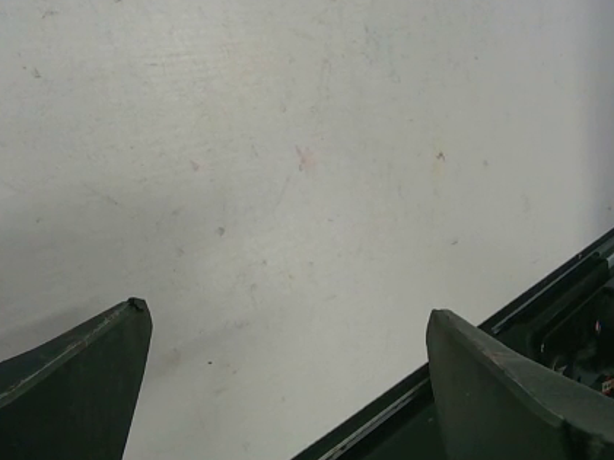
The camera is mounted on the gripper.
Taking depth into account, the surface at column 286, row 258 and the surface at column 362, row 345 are 66 mm apart.
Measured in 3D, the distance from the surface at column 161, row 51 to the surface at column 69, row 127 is 45 mm.
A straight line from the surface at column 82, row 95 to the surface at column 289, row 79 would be 90 mm long.
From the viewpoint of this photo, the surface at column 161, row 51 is 206 mm away.
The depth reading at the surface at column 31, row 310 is 176 mm.
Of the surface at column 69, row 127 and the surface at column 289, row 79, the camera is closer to the surface at column 69, row 127.
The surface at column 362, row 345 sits 279 mm from the camera.
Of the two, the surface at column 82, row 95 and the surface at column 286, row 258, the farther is the surface at column 286, row 258.
